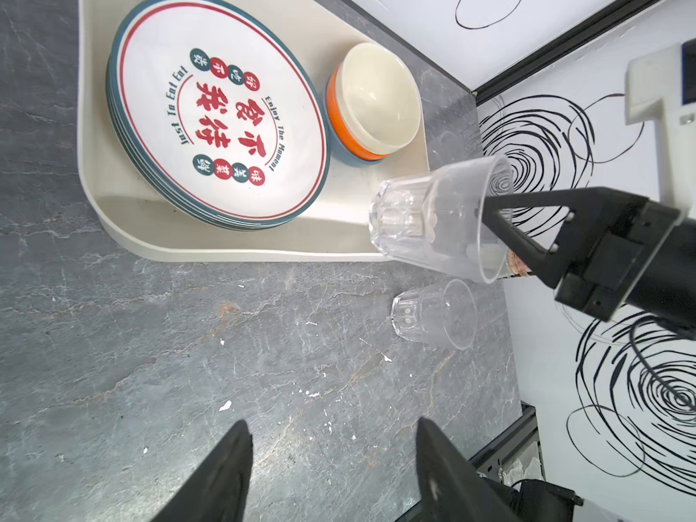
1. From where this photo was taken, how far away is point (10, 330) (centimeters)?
18.4
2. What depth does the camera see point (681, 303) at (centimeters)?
17.4
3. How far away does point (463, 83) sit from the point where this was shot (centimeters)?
74.7
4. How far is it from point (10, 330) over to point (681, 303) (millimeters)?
415
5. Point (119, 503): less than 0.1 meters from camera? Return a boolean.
false
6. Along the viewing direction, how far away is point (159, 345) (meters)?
0.237
